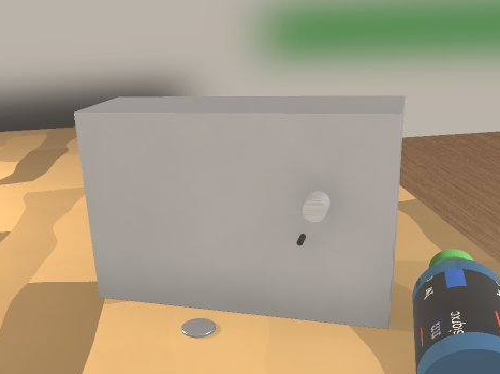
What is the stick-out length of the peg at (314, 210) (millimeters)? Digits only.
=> 16
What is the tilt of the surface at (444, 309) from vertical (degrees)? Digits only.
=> 60
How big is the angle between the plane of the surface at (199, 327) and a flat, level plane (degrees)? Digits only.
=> 0
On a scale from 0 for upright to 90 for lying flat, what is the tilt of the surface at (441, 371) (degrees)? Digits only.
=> 0
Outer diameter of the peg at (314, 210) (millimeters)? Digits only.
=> 15
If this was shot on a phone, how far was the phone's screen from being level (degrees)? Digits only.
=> 73
